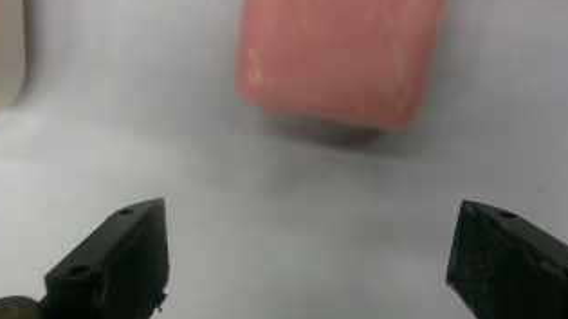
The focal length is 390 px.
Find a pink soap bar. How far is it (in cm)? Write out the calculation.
Pixel: (336, 56)
Edges: (237, 59), (430, 59)
Span in the image = 430 - 237 = 193 px
True span ≈ 5.1 cm
Depth = focal length × true span / span in the image = 390 × 5.1 / 193 = 10.3 cm
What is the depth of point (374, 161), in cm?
13.7
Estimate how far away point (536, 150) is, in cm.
13.0
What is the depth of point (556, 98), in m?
0.125
